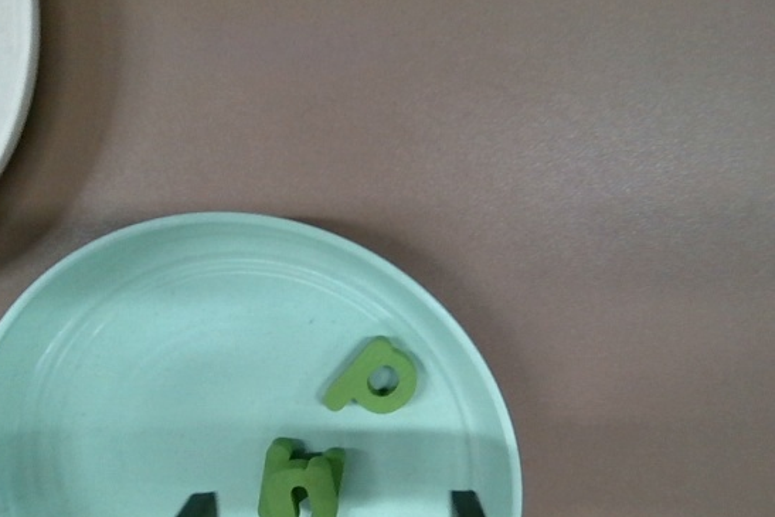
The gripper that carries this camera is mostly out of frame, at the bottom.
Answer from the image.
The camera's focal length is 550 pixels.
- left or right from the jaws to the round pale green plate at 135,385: Left
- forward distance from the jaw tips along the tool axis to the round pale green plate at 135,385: 0.05 m
